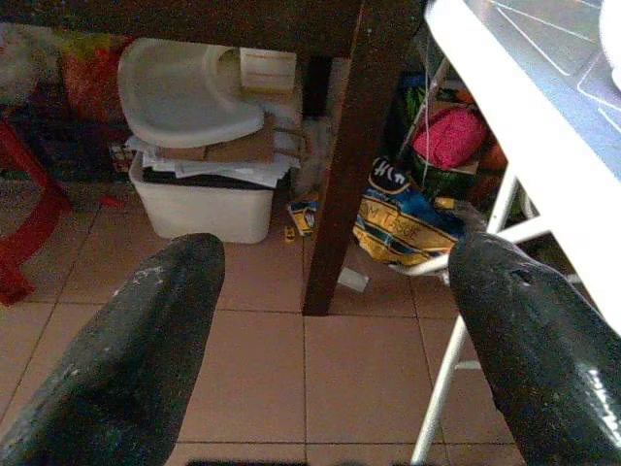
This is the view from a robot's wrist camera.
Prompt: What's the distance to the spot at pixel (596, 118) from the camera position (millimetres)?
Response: Approximately 214mm.

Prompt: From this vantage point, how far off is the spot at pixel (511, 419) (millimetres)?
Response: Around 70mm.

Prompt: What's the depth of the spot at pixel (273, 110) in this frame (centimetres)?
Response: Close to 90.6cm.

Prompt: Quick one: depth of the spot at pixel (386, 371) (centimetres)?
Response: The camera is 79.9cm from the spot at pixel (386, 371).

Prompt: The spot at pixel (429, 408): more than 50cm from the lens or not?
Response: yes

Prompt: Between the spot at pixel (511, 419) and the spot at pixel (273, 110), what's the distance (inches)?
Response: approx 35.6in

